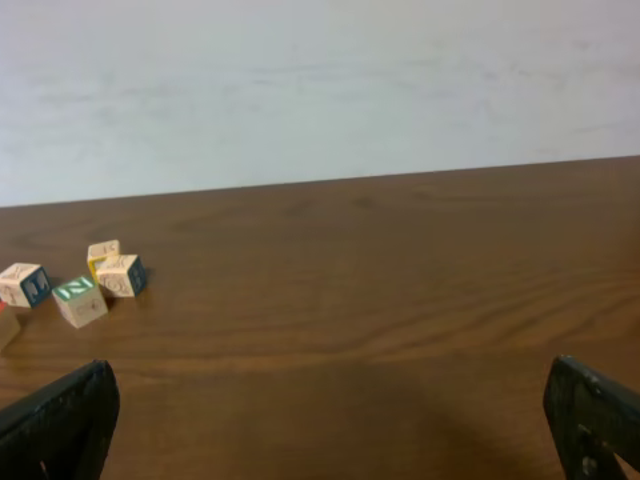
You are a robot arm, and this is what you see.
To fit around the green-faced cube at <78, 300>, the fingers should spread 3.6 centimetres.
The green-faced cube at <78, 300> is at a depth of 36.5 centimetres.
